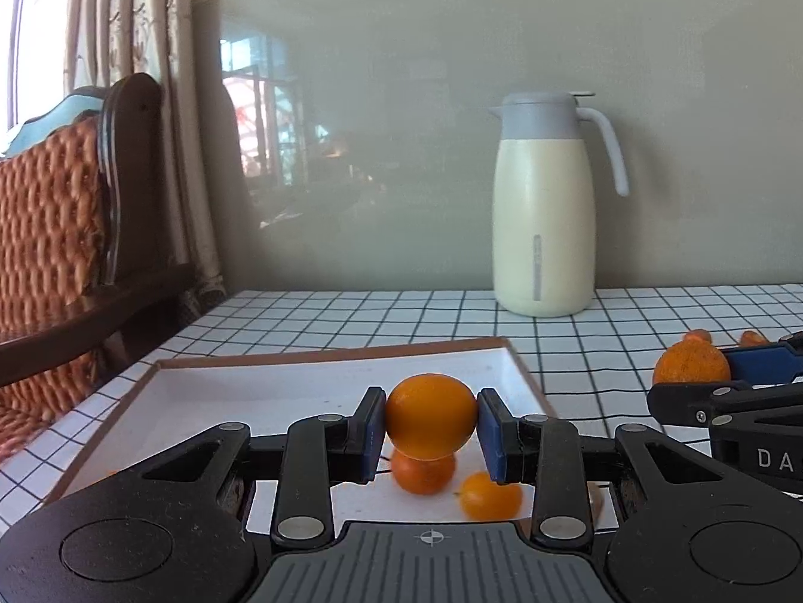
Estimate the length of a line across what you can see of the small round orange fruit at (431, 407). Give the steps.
Real size ≈ 2.8 cm
Endpoints: (431, 373), (431, 460)
Size in pixels = 460 − 373 = 87 px
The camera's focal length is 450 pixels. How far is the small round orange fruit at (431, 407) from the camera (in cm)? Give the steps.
Distance = focal length × real size ÷ size in pixels = 450 × 2.8 ÷ 87 = 14.5 cm
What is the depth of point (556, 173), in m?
0.491
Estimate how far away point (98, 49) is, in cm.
57.0
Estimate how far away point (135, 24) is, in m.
0.568
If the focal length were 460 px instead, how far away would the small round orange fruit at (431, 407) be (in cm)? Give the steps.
Distance = focal length × real size ÷ size in pixels = 460 × 2.8 ÷ 87 = 14.8 cm
